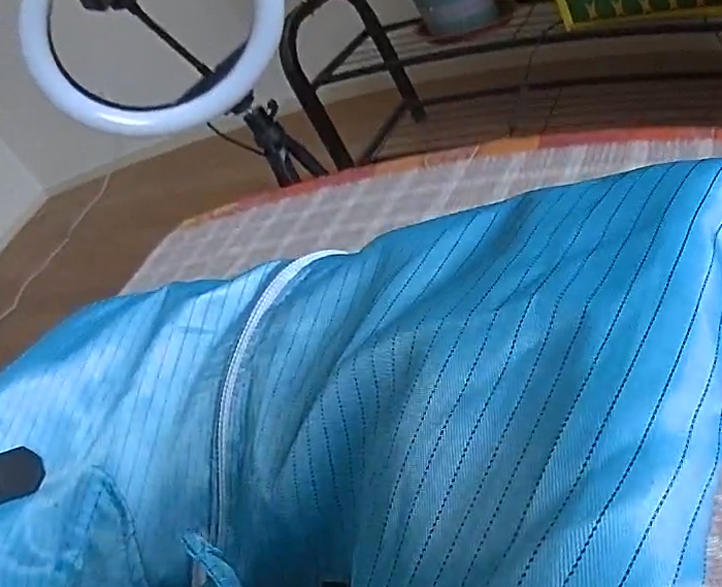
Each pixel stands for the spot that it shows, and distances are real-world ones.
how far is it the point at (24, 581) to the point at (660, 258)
0.23 m

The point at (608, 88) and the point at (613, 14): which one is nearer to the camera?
The point at (613, 14)

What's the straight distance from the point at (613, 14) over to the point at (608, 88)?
0.32 m

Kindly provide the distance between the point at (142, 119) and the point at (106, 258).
1.10 m

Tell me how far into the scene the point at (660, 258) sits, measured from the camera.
0.08 m

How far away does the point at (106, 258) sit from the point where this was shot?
1.60 m

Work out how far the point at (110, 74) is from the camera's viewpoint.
1.89 m

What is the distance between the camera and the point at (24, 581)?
0.20 m

